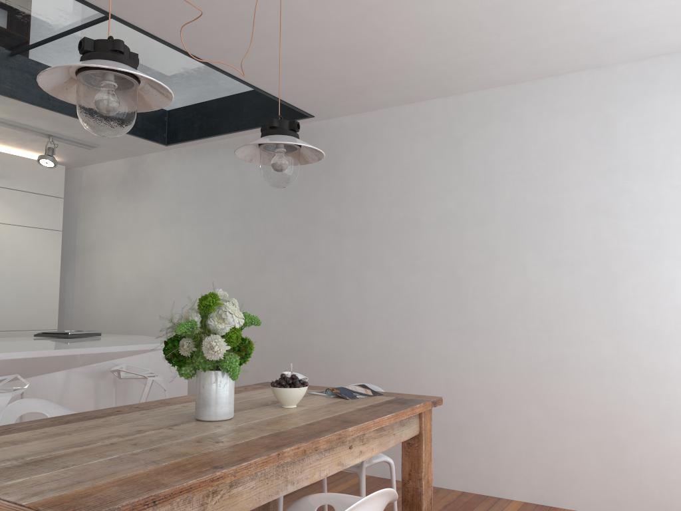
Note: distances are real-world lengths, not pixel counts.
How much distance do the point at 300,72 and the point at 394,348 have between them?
6.09 ft

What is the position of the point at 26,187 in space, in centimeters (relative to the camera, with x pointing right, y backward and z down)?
(-279, -524, -61)

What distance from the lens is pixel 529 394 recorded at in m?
3.46

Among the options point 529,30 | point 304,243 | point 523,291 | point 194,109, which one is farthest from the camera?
point 194,109

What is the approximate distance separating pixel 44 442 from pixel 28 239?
4.13 m

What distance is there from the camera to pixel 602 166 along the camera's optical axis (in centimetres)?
335

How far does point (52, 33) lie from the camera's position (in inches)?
144

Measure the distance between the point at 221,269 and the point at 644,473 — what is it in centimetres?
324

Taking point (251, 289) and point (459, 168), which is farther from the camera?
point (251, 289)

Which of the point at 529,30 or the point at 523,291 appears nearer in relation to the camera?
the point at 529,30

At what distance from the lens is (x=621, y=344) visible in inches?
127

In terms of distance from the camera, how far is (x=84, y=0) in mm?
2688

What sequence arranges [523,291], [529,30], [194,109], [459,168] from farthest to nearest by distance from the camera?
[194,109] → [459,168] → [523,291] → [529,30]

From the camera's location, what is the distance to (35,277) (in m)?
5.27

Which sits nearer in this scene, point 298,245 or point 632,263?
point 632,263

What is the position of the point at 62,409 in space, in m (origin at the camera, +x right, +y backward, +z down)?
(-1.27, -2.70, 0.71)

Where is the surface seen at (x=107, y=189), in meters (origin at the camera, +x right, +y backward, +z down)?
(-2.22, -5.62, -0.63)

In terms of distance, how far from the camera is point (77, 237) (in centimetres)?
580

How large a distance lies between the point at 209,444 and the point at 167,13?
6.86 ft

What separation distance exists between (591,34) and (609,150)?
68 cm

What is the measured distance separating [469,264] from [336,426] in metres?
2.06

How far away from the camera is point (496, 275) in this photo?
3618 mm

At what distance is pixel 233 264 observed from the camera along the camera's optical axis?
4731 mm
